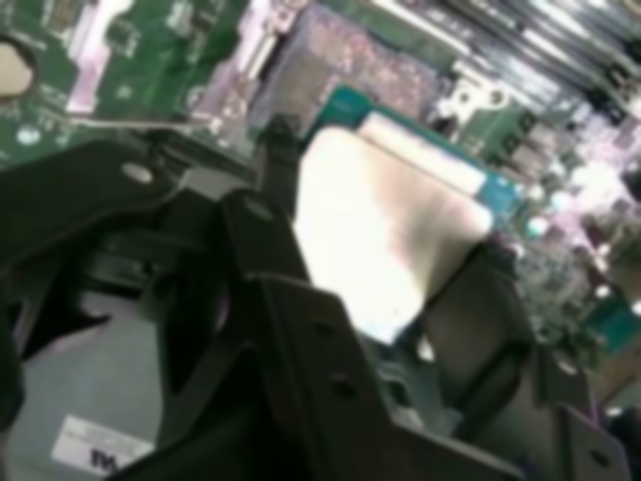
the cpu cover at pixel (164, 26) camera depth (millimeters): 241
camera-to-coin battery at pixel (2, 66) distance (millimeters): 244
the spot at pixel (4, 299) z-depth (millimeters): 72
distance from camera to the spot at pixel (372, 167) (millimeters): 139
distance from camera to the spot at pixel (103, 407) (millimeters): 212
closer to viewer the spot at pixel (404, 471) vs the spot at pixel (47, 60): spot at pixel (404, 471)
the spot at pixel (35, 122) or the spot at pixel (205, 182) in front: spot at pixel (205, 182)
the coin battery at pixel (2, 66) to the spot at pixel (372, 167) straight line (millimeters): 169
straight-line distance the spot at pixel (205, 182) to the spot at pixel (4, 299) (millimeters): 53
